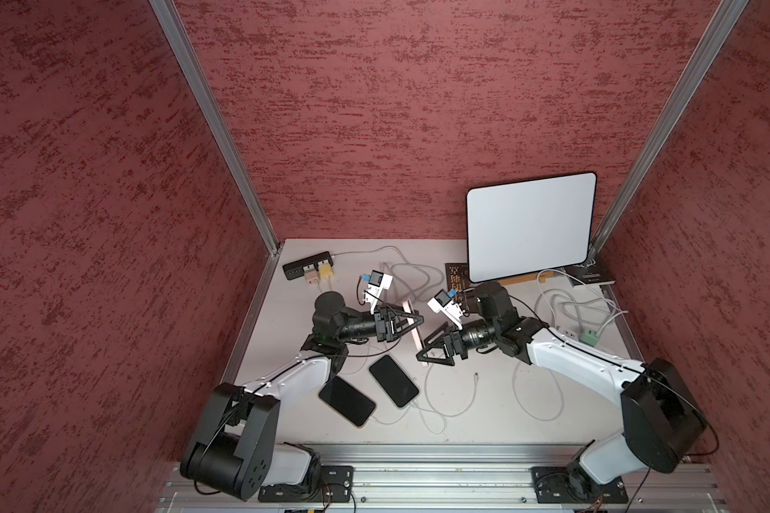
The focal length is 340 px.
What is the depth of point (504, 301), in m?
0.664
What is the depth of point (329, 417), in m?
0.854
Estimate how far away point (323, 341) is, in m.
0.694
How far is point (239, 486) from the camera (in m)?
0.415
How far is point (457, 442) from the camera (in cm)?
81.6
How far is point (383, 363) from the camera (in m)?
0.933
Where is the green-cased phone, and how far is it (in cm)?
(394, 380), 89.9 cm
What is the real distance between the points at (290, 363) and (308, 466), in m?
0.225
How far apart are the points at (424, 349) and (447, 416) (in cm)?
26.3
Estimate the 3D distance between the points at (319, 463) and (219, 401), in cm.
31.3
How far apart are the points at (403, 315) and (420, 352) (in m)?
0.086
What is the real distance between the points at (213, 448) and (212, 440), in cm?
1.2
